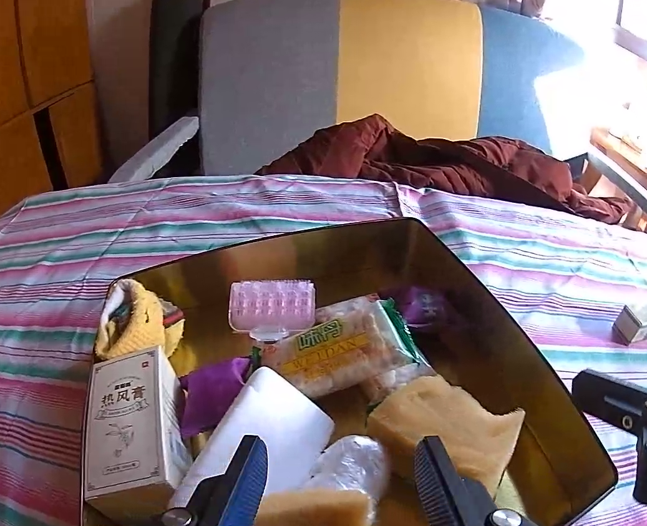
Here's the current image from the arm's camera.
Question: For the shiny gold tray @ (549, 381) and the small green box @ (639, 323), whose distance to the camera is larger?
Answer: The small green box.

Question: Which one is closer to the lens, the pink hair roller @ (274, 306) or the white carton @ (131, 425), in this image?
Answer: The white carton.

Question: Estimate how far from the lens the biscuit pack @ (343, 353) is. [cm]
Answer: 23.6 cm.

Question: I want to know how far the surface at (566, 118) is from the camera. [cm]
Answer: 93.1 cm.

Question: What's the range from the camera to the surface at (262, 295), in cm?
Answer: 28.8 cm.

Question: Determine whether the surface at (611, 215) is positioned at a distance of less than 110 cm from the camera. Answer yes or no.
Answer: Yes.

